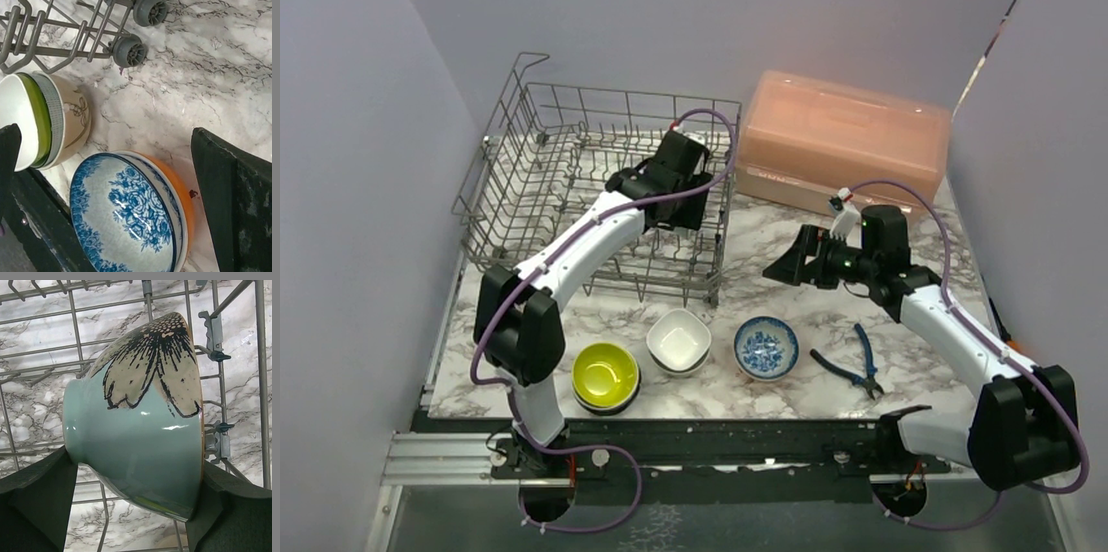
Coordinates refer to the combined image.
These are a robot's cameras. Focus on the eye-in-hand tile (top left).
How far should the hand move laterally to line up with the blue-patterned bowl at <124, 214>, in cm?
1.5 cm right

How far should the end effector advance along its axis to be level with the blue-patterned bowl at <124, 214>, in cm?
1.9 cm

